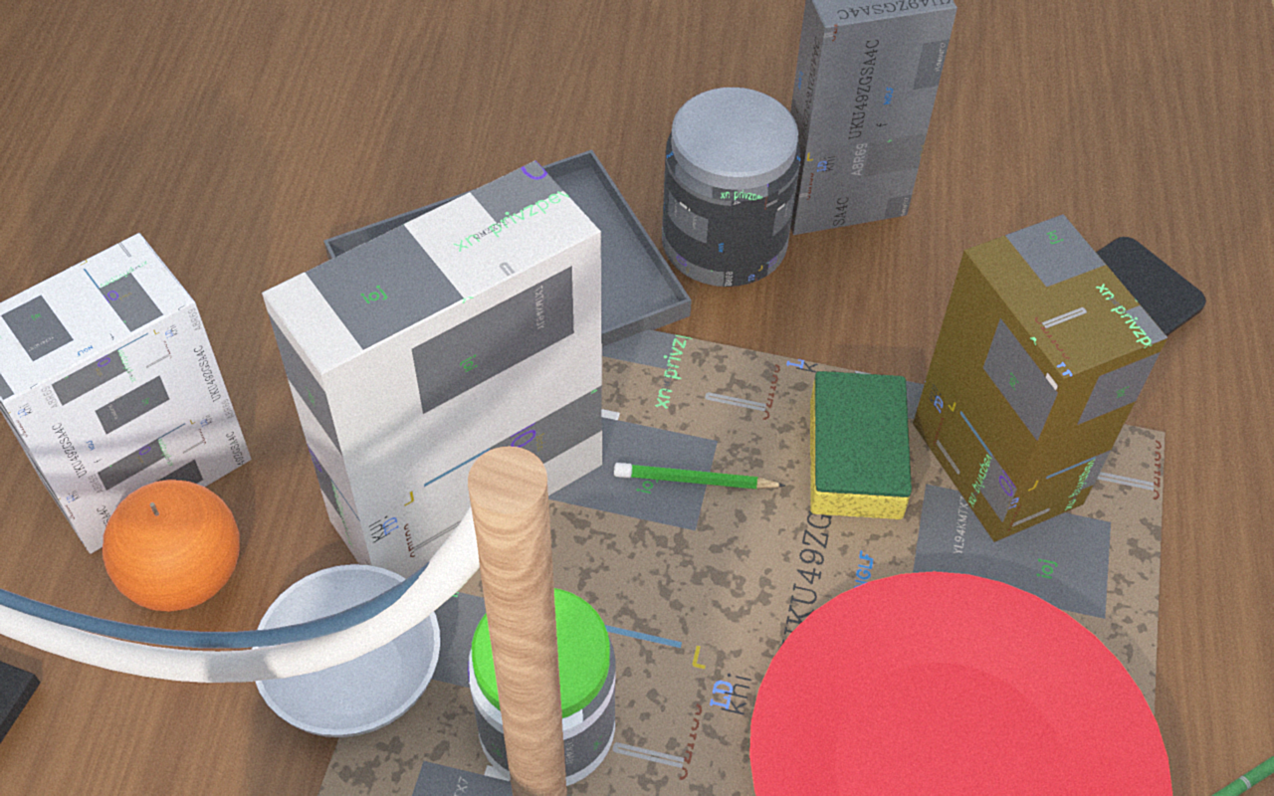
What's the z-distance of the sponge located at [859, 445] from the camera? Answer: 873 millimetres.
What's the z-distance of the box located at [446, 360] from the camera? Answer: 725 millimetres.
wondering how long the sponge located at [859, 445] is Answer: 90 millimetres.
How wide is the sponge located at [859, 445], so I know how far to open the claw? Answer: 58 millimetres.
